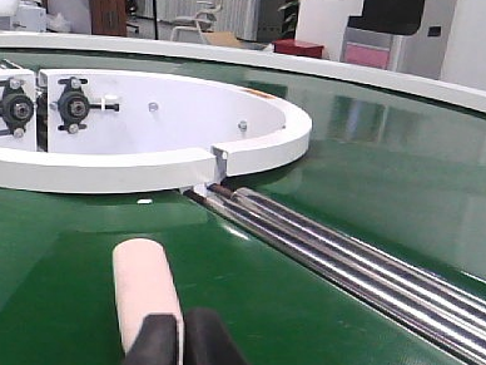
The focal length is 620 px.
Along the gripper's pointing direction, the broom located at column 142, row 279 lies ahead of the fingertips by 25.5 cm.
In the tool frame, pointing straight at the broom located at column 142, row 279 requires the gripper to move down.
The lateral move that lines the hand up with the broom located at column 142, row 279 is 1.9 cm to the left.
